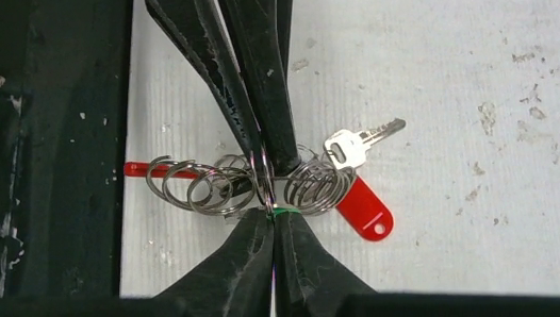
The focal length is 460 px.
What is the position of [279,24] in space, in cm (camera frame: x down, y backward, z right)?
(-4.3, -15.1, 0.0)

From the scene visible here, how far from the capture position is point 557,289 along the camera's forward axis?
10.51 inches

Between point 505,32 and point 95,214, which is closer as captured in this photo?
point 95,214

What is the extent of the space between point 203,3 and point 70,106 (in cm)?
20.5

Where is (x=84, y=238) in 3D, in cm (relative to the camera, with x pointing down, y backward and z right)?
(4.7, -26.9, -11.4)

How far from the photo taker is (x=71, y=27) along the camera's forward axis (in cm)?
29.8

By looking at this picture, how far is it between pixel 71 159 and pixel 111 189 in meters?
0.031

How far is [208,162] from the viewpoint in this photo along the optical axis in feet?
0.922

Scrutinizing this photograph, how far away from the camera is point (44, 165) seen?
0.911 ft

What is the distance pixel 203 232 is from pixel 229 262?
17.8 centimetres

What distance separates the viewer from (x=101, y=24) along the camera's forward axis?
299 millimetres

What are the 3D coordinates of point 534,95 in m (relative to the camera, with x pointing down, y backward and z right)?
(-0.041, -0.294, 0.164)

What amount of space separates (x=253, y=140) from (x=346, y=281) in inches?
2.23

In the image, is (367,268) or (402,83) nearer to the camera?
(367,268)

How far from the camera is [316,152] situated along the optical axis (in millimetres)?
284

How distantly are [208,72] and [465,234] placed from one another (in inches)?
8.31

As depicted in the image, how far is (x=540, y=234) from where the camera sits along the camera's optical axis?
27.4 cm

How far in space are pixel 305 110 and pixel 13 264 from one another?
0.637ft

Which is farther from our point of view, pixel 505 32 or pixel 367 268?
pixel 505 32

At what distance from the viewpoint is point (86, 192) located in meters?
0.275

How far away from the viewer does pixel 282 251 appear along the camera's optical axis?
0.109 metres
